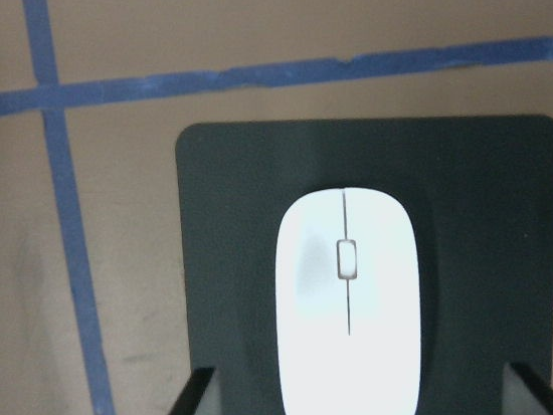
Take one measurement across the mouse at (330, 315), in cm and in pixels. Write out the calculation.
Actual span ≈ 6.0 cm
Edge pixels: (275, 317), (419, 313)
Span in the image = √((419 − 275)² + (317 − 313)²) = 144 px
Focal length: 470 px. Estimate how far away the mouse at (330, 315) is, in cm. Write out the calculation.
Depth = focal length × actual span / span in the image = 470 × 6.0 / 144 = 19.6 cm
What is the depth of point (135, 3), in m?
0.193
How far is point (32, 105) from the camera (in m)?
0.199
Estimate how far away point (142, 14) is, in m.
0.194
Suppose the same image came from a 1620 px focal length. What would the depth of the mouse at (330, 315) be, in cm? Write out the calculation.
Depth = focal length × actual span / span in the image = 1620 × 6.0 / 144 = 67.5 cm
